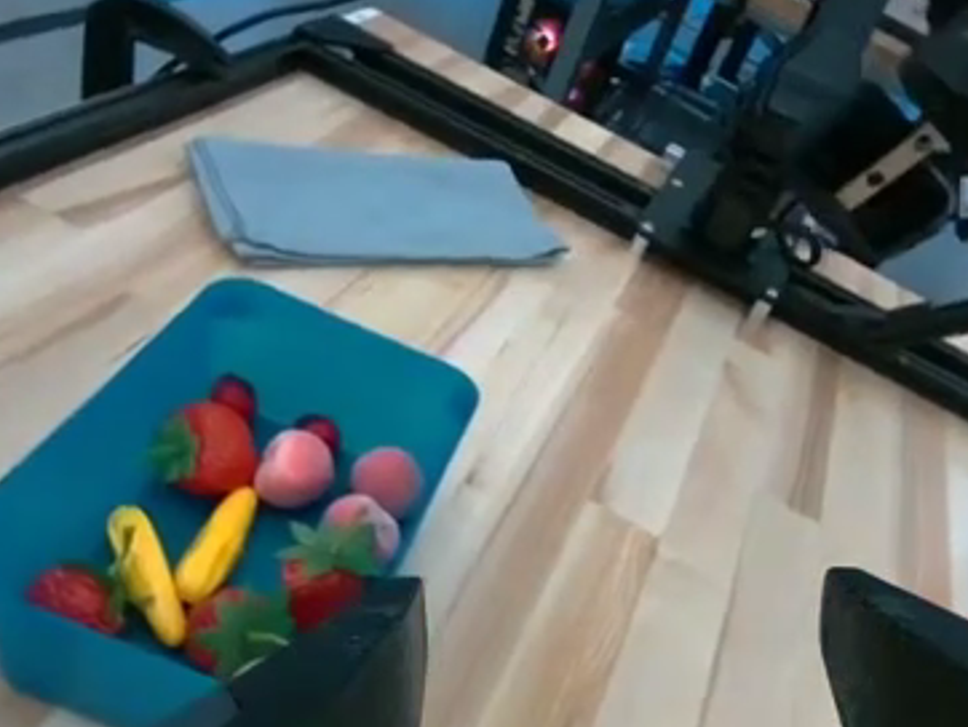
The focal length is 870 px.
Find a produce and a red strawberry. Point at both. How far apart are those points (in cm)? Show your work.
Produce: at (143, 567), depth ≈ 32.2 cm
Red strawberry: at (201, 450), depth ≈ 35.3 cm
Gap in the image plane ≈ 4.5 cm
Depth gap = 35.3 - 32.2 = 3.1 cm
Total distance = sqrt(gap in the image plane^2 + depth gap^2) = sqrt(4.5^2 + 3.1^2) = 5.5 cm
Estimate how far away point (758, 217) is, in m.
0.66
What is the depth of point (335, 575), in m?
0.33
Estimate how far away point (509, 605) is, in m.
0.39
